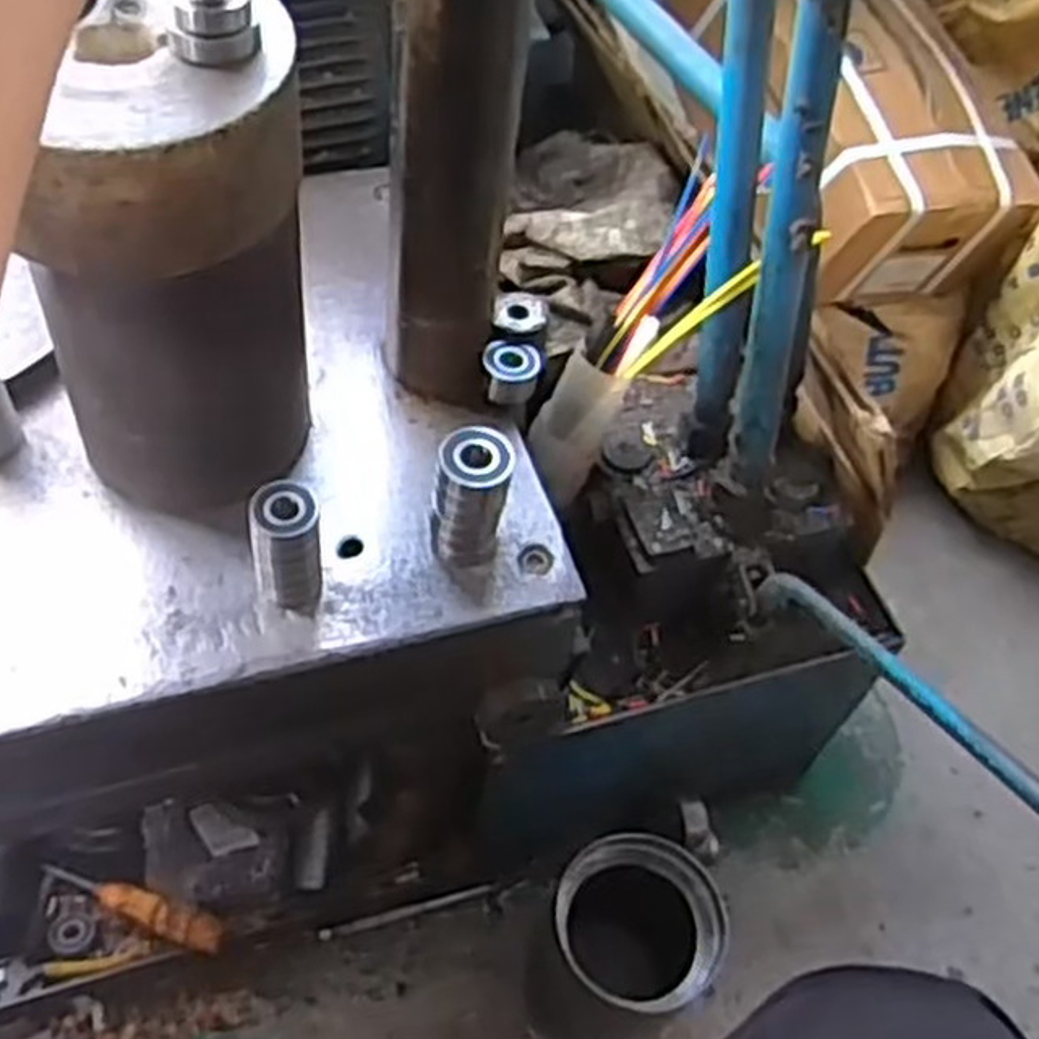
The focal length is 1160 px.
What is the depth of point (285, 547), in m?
0.590
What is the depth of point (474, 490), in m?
0.615
